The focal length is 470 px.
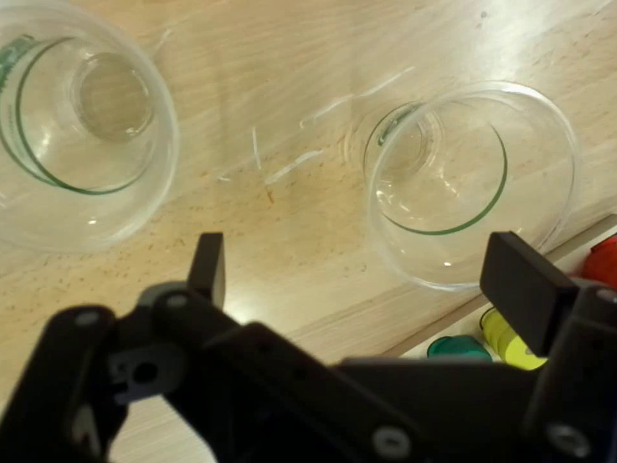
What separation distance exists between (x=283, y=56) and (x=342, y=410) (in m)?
0.242

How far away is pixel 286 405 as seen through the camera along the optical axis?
0.079 m

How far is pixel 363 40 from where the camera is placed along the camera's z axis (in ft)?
0.922

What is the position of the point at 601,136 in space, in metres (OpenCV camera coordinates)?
(0.198, -0.065, 0.331)

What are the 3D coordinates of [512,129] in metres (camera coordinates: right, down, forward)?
(0.134, -0.067, 0.319)

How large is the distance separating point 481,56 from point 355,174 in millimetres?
105

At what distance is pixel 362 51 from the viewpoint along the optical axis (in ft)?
0.929

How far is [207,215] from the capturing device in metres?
0.309

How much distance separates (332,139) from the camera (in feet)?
0.991

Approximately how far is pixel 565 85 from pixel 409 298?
0.578ft

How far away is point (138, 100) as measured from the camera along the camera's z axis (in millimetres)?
273

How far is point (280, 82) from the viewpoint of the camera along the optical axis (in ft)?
0.928

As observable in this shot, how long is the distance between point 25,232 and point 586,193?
386 mm

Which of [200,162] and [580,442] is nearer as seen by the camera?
[580,442]

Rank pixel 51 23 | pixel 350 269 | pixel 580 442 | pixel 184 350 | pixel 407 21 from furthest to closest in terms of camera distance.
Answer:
1. pixel 350 269
2. pixel 407 21
3. pixel 51 23
4. pixel 184 350
5. pixel 580 442

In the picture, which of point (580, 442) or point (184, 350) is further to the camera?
point (184, 350)

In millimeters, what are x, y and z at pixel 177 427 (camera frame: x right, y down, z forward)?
(-107, 159, 376)

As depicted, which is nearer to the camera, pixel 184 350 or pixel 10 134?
pixel 184 350

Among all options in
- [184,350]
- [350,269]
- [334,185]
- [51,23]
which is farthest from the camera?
[350,269]

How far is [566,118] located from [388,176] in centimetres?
12.3

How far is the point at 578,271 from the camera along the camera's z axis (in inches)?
14.15

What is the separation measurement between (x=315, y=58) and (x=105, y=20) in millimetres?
121

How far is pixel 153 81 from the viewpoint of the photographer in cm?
27.0
